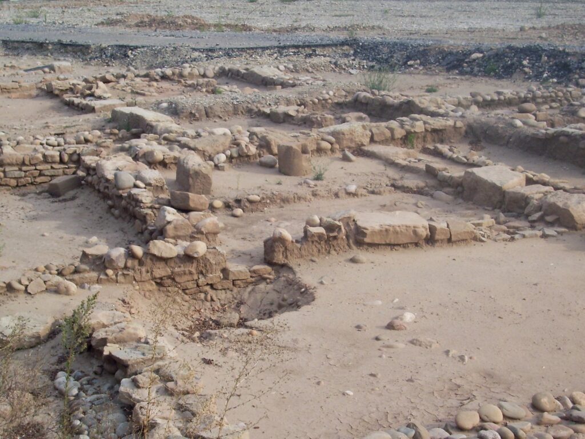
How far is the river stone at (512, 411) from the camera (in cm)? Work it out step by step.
Edges: (497, 405), (526, 411)
True size: about 22.2 cm
Size in the image = sqrt((526 - 497)^2 + (411 - 405)^2) = 30 px
Focal length: about 1050 px
Depth = focal length * true size / size in the image = 1050 * 22.2 / 30 = 777.0 cm
